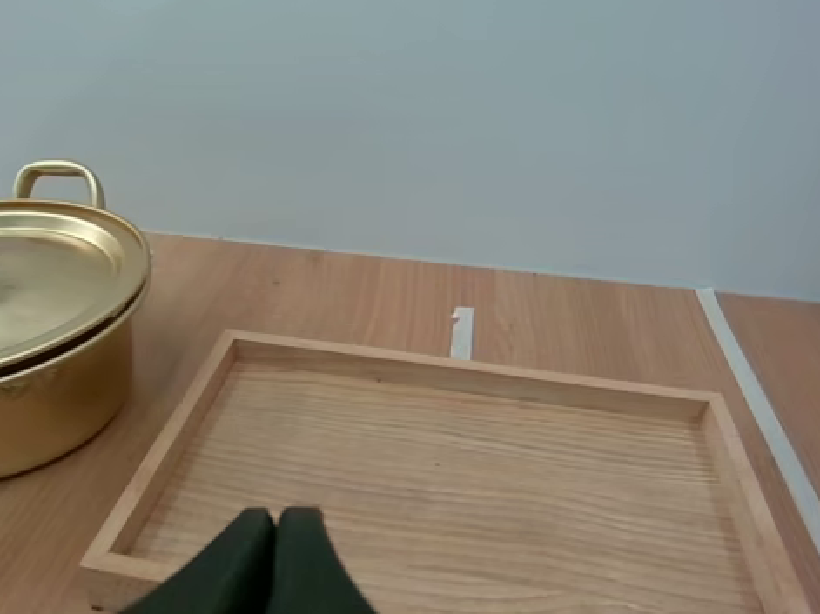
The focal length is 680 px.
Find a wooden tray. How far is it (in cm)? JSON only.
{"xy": [566, 536], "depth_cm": 28.2}
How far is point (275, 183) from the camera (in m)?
0.479
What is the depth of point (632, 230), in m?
0.453
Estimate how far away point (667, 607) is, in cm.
25.5
